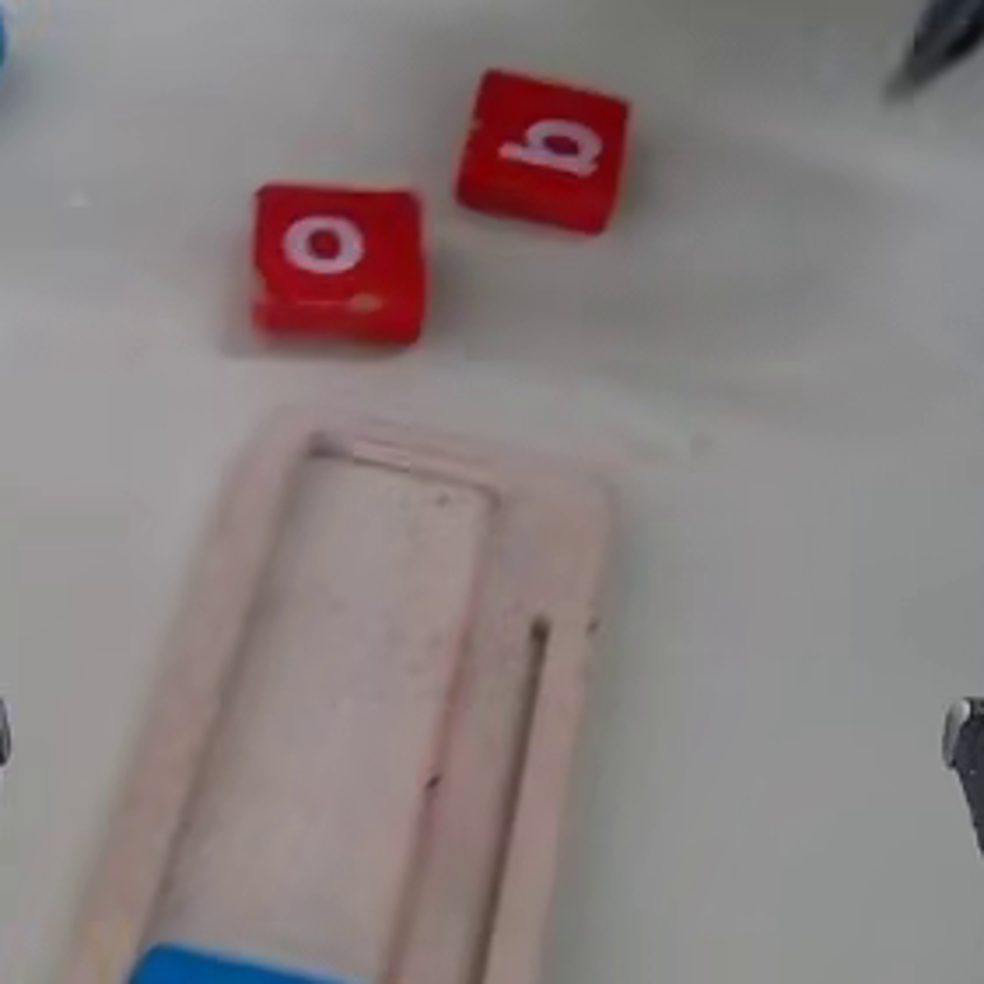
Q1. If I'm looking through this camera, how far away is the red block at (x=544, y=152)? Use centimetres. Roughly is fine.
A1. 26

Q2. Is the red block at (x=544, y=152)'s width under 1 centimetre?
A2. No

